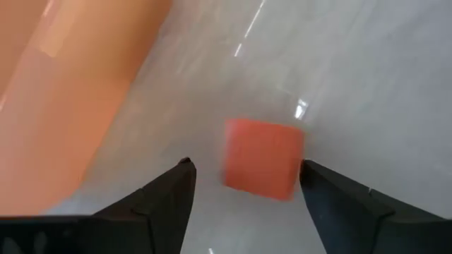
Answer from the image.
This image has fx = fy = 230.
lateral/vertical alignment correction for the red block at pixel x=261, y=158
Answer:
Right 0.6 centimetres / up 0.5 centimetres
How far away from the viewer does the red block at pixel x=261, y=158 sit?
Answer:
10.9 centimetres
